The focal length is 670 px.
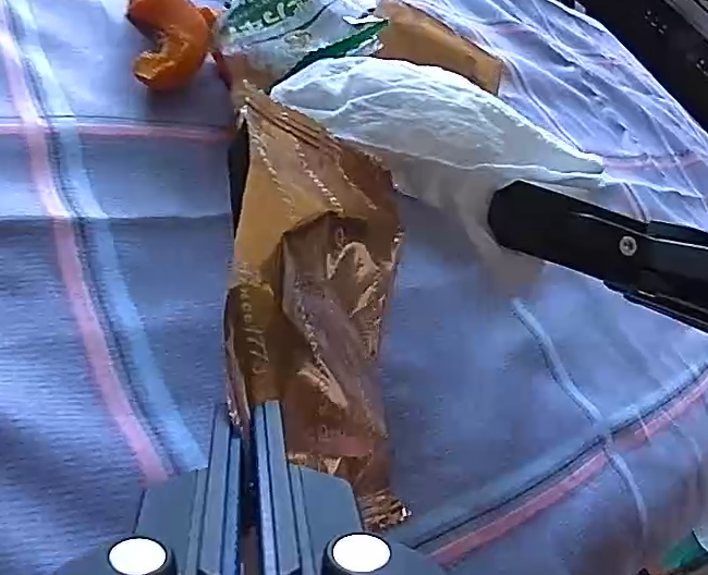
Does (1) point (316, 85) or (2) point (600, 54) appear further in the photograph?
(2) point (600, 54)

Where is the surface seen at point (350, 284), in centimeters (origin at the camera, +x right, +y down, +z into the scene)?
(-0.1, -0.1, 15.8)

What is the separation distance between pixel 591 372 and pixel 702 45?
59.50 inches

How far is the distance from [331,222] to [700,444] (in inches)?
9.01

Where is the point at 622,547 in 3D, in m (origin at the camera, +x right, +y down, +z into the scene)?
(0.101, 0.094, 0.220)

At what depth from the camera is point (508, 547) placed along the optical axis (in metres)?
0.189

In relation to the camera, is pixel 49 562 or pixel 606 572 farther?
pixel 606 572

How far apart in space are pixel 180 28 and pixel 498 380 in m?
0.174

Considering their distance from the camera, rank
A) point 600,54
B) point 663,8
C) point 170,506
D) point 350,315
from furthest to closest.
1. point 663,8
2. point 600,54
3. point 350,315
4. point 170,506

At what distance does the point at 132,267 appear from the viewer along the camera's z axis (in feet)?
0.592

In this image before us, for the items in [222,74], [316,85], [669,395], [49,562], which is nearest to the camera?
[49,562]

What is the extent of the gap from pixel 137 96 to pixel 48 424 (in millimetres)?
136

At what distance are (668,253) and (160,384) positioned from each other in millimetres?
134

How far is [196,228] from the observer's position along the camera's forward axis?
0.664ft

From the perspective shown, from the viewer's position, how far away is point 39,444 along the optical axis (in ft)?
0.439

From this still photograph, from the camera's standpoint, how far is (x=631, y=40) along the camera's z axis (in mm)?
1505

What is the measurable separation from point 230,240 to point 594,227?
10.9 centimetres

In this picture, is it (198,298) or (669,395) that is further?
(669,395)

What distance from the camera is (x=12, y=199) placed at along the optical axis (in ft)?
0.558

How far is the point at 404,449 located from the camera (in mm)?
193

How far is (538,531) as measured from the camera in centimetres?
19.9

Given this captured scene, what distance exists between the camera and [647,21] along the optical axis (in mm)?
1463

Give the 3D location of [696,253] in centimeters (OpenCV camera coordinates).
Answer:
(8.6, -0.7, 15.1)
